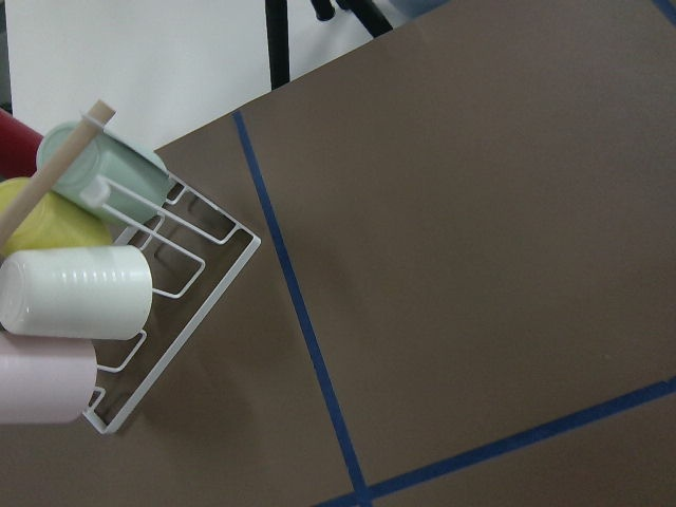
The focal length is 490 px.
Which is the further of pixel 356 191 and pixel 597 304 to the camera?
pixel 356 191

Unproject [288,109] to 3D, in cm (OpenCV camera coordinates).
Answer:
(-5.1, -15.0, 50.1)

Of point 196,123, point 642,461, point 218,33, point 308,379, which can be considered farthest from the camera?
point 218,33

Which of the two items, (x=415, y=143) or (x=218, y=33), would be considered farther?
(x=218, y=33)

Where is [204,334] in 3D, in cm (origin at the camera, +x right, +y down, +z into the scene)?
(-12.3, 7.2, 45.1)

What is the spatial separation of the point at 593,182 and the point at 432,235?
0.14 m

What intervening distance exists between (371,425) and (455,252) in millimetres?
156

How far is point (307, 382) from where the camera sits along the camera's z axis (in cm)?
41.3

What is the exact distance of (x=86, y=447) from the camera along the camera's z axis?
1.476 ft

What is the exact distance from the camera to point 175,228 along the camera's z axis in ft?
1.60

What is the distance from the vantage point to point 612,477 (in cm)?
33.6

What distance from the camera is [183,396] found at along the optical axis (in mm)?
439

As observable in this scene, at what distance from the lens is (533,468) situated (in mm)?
350

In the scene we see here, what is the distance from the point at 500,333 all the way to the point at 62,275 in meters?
0.31

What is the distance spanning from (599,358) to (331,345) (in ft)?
0.67

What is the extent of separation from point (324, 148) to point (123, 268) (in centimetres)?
23.0

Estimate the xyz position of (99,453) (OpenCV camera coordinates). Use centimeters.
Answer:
(-21.6, 17.9, 44.4)

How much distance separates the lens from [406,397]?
388 millimetres

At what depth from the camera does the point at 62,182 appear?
0.33 meters

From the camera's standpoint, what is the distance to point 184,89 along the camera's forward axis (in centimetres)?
68.7

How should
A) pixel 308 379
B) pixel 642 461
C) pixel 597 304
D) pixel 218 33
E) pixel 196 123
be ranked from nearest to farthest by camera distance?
pixel 642 461 → pixel 597 304 → pixel 308 379 → pixel 196 123 → pixel 218 33

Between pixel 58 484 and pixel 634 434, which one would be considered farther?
pixel 58 484

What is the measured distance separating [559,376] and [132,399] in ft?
1.20
